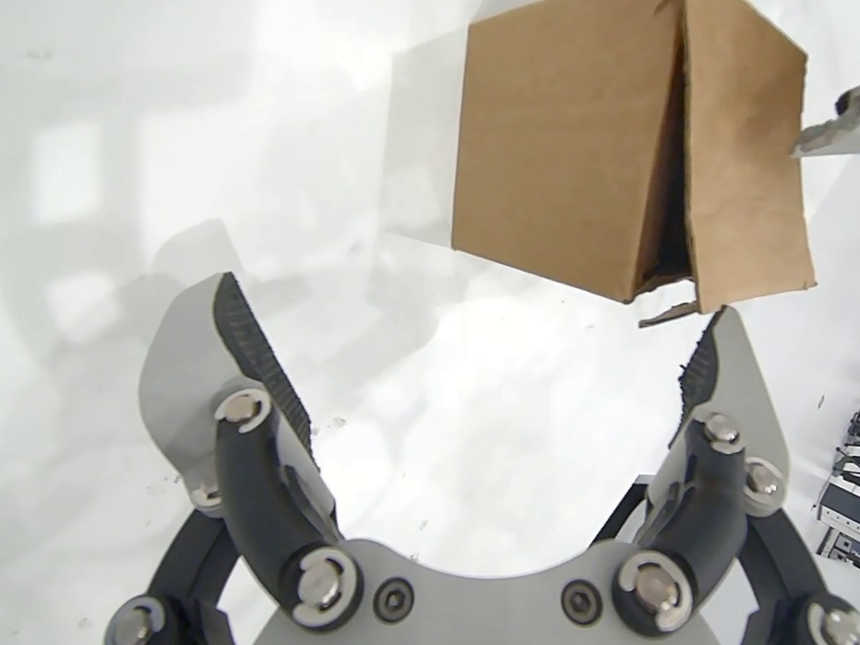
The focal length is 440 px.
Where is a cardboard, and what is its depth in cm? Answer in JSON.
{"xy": [631, 114], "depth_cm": 10.9}
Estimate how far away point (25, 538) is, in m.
0.11
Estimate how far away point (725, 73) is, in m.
0.11
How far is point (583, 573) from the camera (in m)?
0.06
